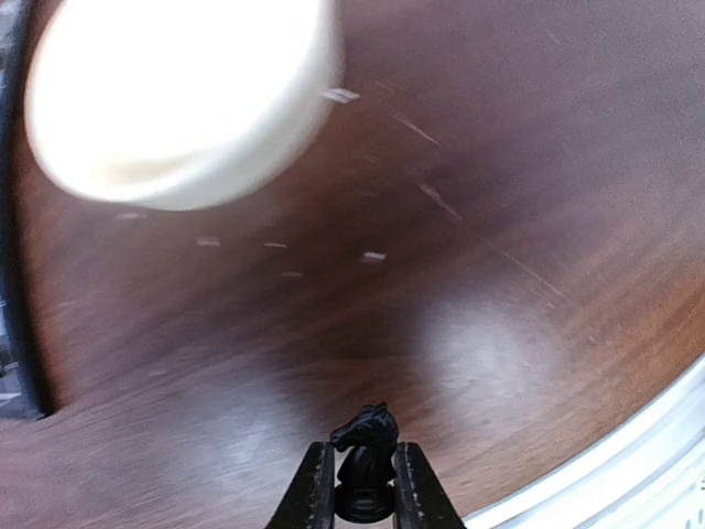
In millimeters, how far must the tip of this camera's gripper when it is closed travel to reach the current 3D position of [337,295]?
62

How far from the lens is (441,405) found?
0.135m

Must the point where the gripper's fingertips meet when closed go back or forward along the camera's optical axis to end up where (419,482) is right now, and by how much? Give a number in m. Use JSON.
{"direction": "back", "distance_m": 0.021}

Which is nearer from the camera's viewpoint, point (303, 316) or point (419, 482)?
point (419, 482)

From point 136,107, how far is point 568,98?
18.5 centimetres

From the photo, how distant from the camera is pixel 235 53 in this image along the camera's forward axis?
0.420 ft

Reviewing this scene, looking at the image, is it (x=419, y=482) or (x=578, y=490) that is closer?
(x=419, y=482)

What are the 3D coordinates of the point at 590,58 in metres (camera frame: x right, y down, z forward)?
(0.108, -0.094, 0.132)

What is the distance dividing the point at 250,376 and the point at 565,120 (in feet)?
0.544

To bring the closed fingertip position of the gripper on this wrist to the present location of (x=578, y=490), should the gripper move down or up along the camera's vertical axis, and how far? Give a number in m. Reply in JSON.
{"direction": "down", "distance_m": 0.052}

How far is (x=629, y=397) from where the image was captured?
130mm

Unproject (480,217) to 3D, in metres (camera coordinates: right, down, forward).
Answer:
(0.046, -0.017, 0.134)

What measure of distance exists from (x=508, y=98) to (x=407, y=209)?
0.064m

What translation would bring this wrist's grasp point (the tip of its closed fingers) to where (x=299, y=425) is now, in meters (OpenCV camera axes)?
(-0.025, 0.010, 0.045)

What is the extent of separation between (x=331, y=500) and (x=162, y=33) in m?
0.186

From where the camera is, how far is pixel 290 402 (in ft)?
0.451

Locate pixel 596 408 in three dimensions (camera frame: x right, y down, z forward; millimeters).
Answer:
(104, 64, 131)

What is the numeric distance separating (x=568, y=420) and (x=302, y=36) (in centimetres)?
19.0

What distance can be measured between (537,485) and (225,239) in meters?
0.169

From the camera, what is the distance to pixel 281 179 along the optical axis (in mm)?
138

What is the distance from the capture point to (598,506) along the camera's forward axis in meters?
0.128

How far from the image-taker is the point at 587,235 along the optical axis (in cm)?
13.2

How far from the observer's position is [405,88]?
136 mm

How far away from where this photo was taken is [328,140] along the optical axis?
13.7cm
